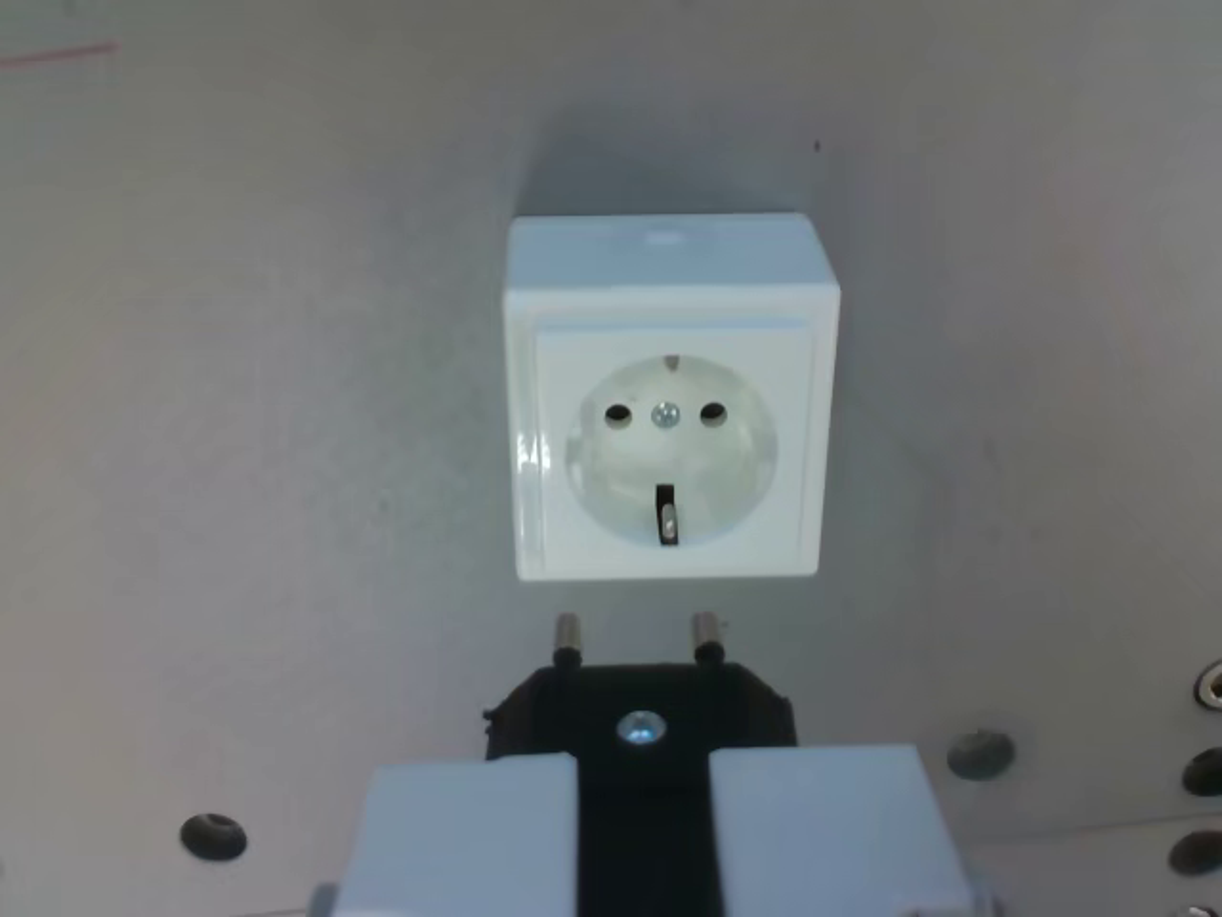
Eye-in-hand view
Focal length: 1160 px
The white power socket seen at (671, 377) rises 51 mm from the work surface.
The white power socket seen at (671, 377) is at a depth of 222 mm.
